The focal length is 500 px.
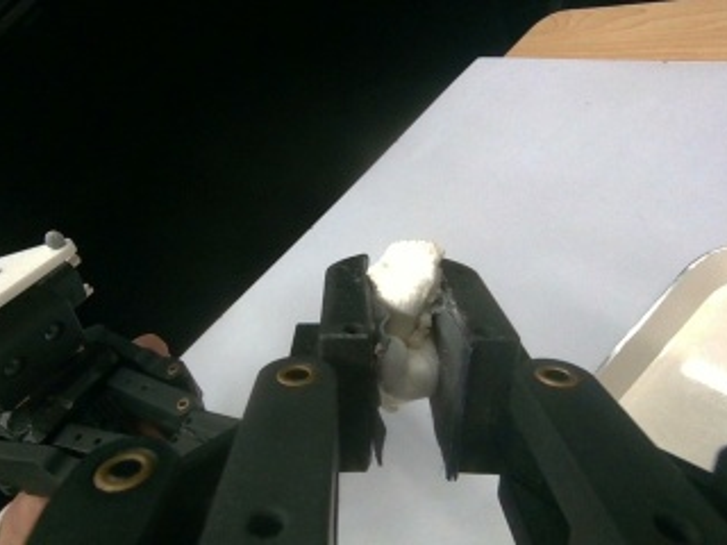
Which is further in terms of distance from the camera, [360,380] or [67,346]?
[67,346]

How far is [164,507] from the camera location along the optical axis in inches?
2.01

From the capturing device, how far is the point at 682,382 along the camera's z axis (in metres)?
0.219

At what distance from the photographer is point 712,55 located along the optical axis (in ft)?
1.182

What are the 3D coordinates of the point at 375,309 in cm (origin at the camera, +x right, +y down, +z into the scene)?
(0.2, 0.7, 9.5)

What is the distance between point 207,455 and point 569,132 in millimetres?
369

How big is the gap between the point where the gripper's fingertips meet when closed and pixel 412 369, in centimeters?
2.2

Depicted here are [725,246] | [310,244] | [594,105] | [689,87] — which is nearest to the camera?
[725,246]

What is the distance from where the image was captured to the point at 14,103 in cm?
69.8

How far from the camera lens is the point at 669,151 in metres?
0.304

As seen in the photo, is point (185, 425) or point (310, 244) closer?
point (185, 425)

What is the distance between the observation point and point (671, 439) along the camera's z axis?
208mm

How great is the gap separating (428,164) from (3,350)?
0.353 meters

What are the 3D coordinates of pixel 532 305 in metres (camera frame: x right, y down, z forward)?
(0.098, 0.019, 0.290)

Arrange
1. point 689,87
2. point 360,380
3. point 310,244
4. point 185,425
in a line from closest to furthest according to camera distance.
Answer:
1. point 360,380
2. point 185,425
3. point 689,87
4. point 310,244

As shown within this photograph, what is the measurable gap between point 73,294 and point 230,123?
667 mm

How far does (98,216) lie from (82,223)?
0.027 meters

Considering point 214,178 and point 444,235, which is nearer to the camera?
point 444,235

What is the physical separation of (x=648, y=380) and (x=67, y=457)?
244 mm

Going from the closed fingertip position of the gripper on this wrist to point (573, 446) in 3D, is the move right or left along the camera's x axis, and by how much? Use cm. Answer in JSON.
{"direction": "right", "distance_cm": 1.8}

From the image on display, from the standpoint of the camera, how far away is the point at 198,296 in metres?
0.901

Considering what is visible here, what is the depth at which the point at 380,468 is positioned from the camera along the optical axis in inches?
10.96

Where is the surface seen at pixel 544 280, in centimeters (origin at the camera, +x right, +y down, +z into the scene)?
(10.7, 0.5, 29.6)

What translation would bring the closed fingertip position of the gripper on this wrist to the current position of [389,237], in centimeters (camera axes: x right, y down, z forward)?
(1.6, -3.6, 29.7)

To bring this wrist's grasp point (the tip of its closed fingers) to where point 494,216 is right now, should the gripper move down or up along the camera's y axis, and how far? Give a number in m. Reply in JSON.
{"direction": "up", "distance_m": 0.046}

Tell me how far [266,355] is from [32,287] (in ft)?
0.752

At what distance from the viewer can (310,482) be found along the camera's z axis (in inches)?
2.00
